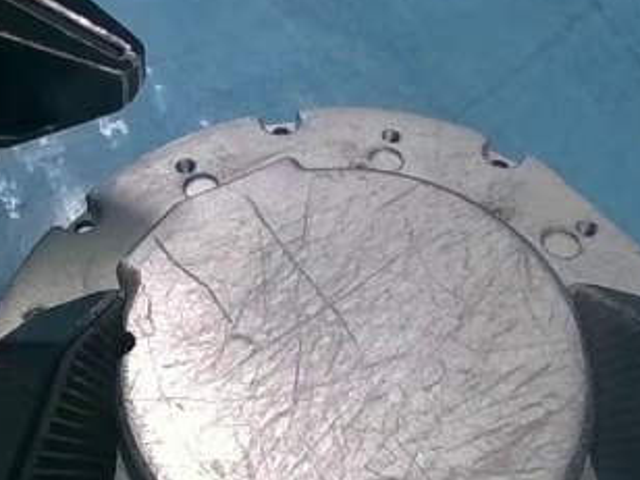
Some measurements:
Question: Estimate how far from the lens point (385, 121) is. I need it in centimeters. A rough figure will do.
Answer: 13cm.

Question: Estimate how far from the lens the motor housing at (350, 385) is. I need it in centimeters. A rough figure will do.
Answer: 9cm.

Question: Estimate how far from the lens point (562, 5) is. I need it in centimeters. A rough figure will do.
Answer: 20cm.

Question: Estimate how far from the lens point (427, 439) is. I need it in centimeters. A rough figure will do.
Answer: 9cm.

Question: Estimate how far from the lens point (200, 148) is. I need it in centimeters. A rough figure will do.
Answer: 13cm.

Question: Estimate how far from the lens point (36, 454) is. I need it in centimeters. A rough figure will do.
Answer: 7cm.

